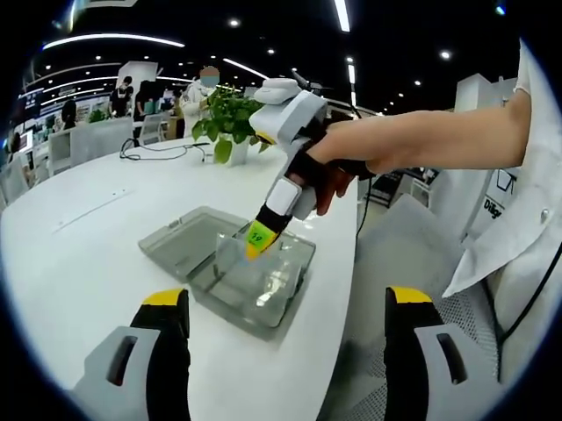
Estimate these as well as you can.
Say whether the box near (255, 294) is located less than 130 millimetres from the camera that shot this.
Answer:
No.
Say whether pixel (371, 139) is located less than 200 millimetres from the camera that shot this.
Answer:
Yes.
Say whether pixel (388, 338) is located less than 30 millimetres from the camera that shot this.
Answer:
No.
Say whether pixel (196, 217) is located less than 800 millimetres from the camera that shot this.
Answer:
Yes.
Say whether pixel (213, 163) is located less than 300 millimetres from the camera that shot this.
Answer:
No.
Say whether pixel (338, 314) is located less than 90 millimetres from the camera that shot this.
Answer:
No.
